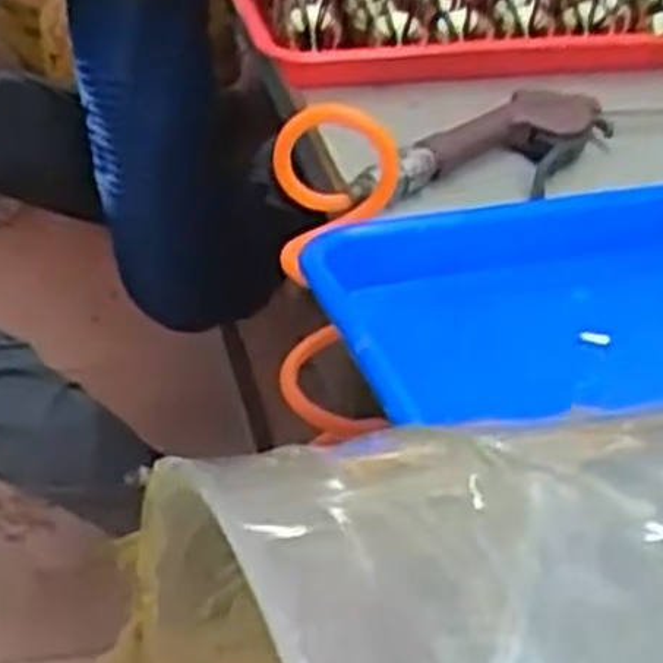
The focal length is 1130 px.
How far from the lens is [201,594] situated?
0.236 meters

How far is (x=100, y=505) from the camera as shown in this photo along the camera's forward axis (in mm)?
997

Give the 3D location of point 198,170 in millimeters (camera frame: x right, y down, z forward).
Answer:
(-133, -160, 1137)

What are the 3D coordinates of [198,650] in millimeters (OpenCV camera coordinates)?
(-31, 75, 262)

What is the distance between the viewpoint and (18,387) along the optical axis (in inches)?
37.95

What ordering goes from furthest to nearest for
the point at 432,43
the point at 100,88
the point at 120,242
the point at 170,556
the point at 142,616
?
1. the point at 120,242
2. the point at 100,88
3. the point at 432,43
4. the point at 142,616
5. the point at 170,556

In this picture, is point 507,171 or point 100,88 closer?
point 507,171

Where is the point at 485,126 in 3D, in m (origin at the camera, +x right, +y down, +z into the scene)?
(0.086, -0.115, 0.646)

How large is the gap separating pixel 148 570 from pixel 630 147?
21.19 inches

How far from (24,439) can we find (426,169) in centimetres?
49.9

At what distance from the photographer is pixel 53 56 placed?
1.873 metres

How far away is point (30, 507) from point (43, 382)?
0.400m

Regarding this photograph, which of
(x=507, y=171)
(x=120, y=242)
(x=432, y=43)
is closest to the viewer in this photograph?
(x=507, y=171)

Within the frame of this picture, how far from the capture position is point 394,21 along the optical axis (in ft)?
2.338

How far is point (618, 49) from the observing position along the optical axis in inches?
30.62

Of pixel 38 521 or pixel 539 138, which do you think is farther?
pixel 38 521

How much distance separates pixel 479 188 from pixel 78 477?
49.1 centimetres

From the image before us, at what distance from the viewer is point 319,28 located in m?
0.712

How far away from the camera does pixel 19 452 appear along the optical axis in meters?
0.964

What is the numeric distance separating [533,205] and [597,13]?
28.1 centimetres

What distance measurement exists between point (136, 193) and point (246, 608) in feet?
3.111

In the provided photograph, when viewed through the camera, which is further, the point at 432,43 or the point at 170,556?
the point at 432,43

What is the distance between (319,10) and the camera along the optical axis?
72.5 cm
